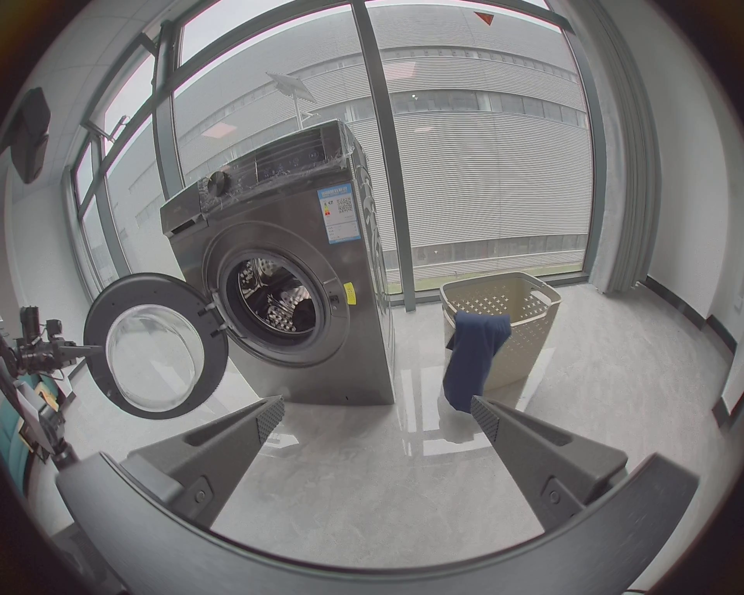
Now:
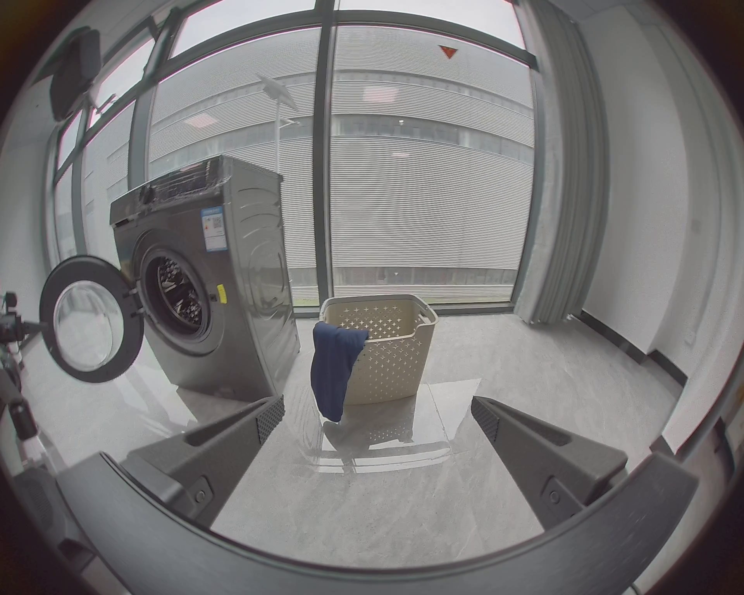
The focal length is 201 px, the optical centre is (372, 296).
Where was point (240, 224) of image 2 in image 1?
[364, 207]
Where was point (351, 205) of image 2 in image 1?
[425, 183]
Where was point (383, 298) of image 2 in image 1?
[493, 278]
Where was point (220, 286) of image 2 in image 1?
[348, 284]
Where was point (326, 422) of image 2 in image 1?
[454, 415]
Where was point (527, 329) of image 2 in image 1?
[604, 299]
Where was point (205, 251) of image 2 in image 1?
[327, 243]
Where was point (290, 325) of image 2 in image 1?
[388, 316]
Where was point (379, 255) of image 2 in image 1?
[459, 233]
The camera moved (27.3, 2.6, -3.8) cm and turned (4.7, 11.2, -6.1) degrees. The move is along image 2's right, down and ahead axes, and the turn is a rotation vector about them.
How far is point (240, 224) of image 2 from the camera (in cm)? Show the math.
In image 1: (364, 207)
Lens distortion: too large to triangulate
Estimated depth ≈ 46.4 cm
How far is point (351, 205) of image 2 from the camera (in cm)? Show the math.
In image 1: (425, 183)
Lens distortion: too large to triangulate
Estimated depth ≈ 113.5 cm
